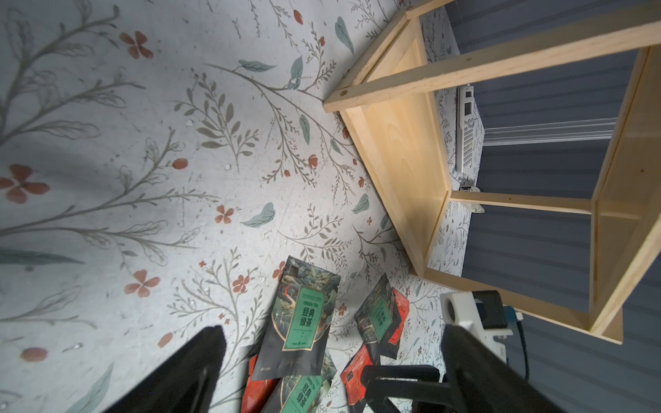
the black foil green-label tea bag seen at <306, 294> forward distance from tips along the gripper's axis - 10 centimeters
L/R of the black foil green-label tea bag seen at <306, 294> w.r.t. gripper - left
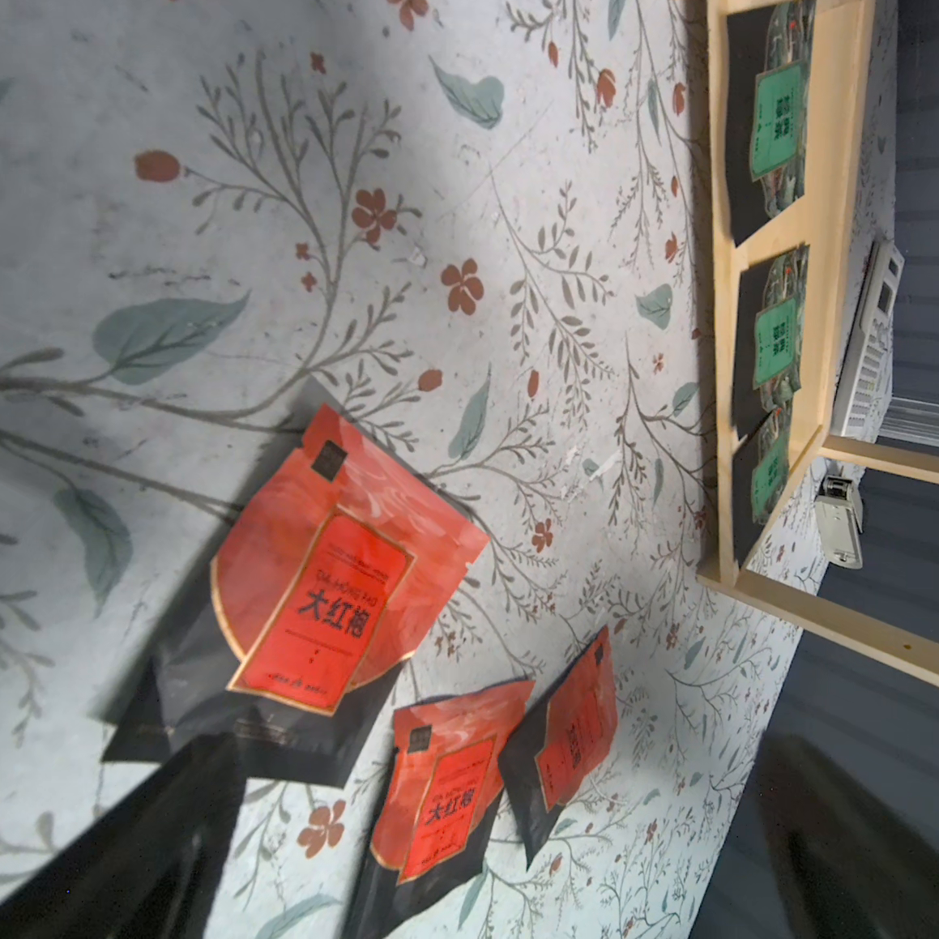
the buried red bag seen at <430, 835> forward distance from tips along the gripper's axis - 7 centimeters
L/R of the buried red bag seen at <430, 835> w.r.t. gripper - left
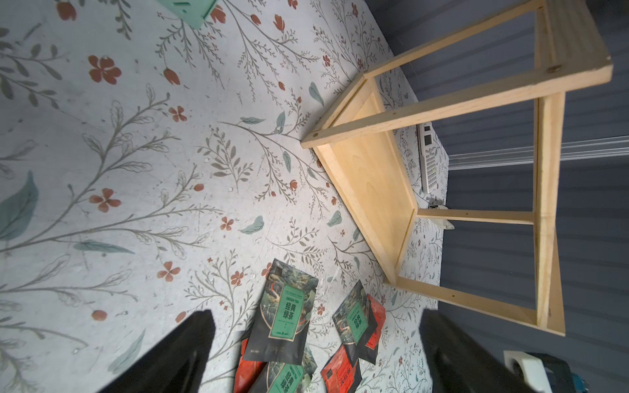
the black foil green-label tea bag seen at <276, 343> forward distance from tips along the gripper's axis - 8 centimeters
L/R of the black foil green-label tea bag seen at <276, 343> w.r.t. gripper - left
